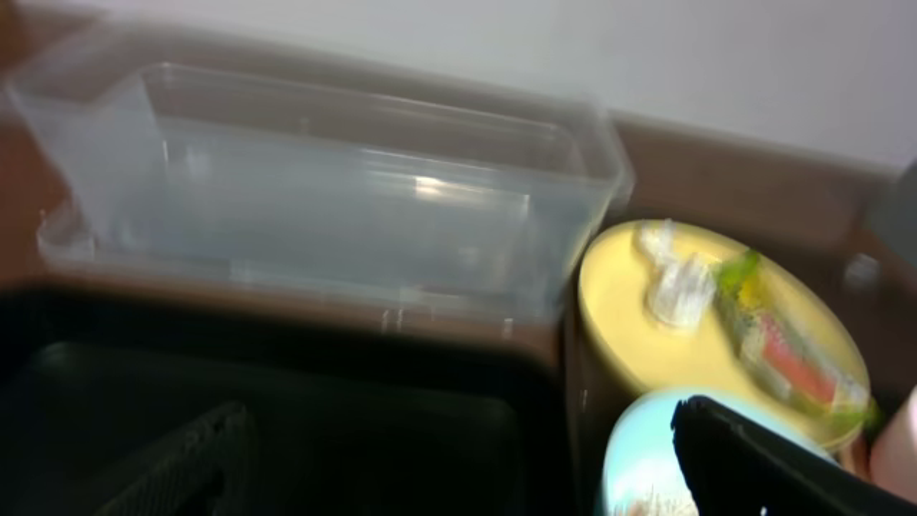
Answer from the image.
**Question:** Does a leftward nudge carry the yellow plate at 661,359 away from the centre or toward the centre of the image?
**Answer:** Toward the centre.

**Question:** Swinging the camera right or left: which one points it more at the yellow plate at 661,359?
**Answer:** Right.

